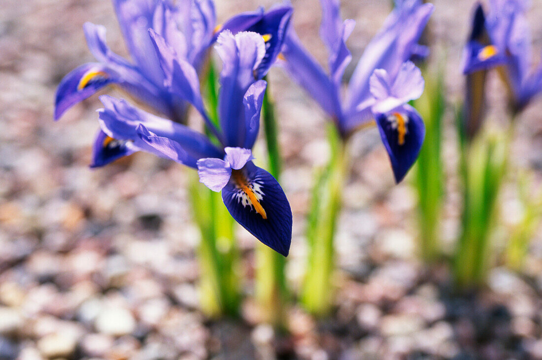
Query: Is the iris standard petal located at <156, 125>'s width bigger than 3 centimetres? Yes or no?
Result: No
